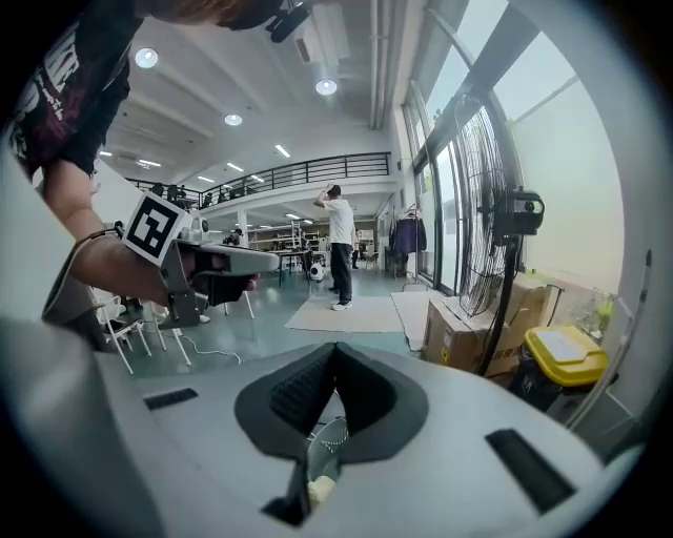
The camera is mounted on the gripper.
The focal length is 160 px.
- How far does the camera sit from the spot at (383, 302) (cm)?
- 224.6 centimeters
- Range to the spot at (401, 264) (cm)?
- 369.4 centimeters
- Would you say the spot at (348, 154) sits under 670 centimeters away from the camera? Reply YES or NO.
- YES
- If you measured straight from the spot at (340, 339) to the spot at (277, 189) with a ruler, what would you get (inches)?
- 188.2 inches
